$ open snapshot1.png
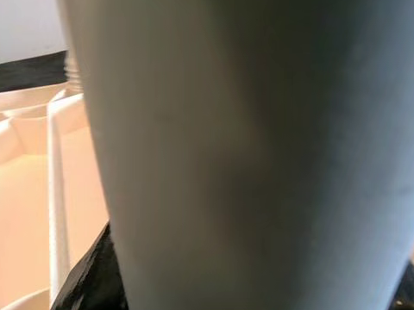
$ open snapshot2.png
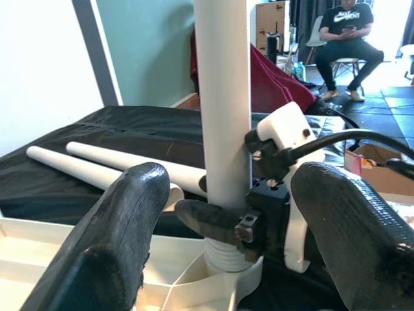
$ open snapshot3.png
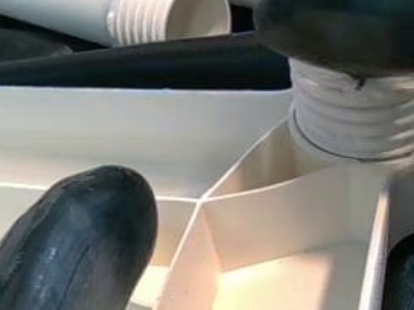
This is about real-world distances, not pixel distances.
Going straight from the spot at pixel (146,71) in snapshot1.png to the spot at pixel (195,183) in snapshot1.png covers 1.7 centimetres.
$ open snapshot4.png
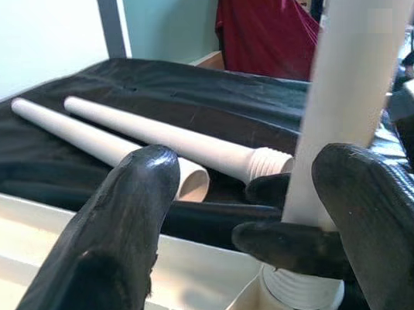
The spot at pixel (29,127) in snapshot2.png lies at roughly 60.3 centimetres from the camera.
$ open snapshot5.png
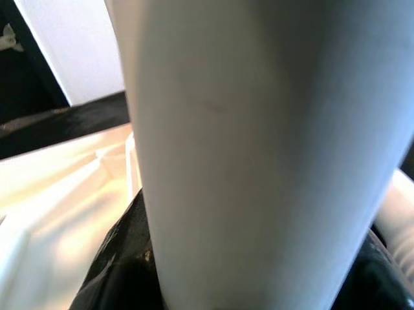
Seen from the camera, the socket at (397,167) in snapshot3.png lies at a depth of 17.0 centimetres.
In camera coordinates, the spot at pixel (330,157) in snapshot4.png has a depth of 9.3 centimetres.
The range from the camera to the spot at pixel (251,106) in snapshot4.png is 53.9 centimetres.
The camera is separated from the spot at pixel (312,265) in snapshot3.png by 18.9 centimetres.
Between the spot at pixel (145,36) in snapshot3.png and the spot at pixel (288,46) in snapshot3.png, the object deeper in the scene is the spot at pixel (145,36) in snapshot3.png.
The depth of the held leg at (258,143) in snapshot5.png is 4.8 centimetres.
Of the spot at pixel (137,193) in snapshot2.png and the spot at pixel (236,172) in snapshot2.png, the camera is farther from the spot at pixel (236,172) in snapshot2.png.
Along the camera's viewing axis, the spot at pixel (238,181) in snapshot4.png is 36.3 centimetres out.
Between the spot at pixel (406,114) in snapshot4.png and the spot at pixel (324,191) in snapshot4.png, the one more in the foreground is the spot at pixel (324,191) in snapshot4.png.
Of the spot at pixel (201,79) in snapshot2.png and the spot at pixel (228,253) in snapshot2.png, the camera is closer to the spot at pixel (201,79) in snapshot2.png.
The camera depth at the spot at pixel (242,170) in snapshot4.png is 33.5 centimetres.
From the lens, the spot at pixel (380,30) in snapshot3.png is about 12.5 centimetres away.
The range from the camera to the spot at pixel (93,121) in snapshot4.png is 52.6 centimetres.
